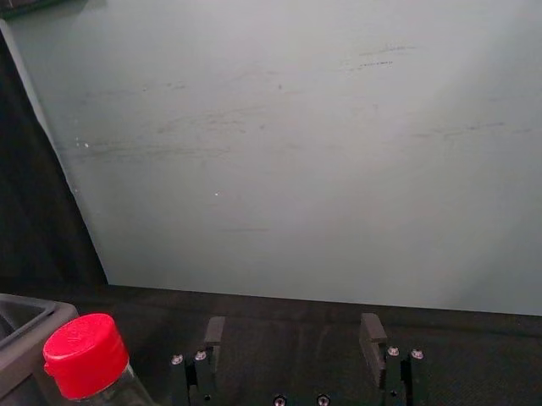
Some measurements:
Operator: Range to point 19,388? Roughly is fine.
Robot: 0.16 m.
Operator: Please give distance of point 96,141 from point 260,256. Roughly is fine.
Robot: 0.48 m.
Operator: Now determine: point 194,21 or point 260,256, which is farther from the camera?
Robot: Point 260,256.
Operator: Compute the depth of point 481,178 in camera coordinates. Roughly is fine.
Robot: 0.59 m.
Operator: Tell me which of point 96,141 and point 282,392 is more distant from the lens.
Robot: Point 96,141.
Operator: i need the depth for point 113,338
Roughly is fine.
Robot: 0.15 m.
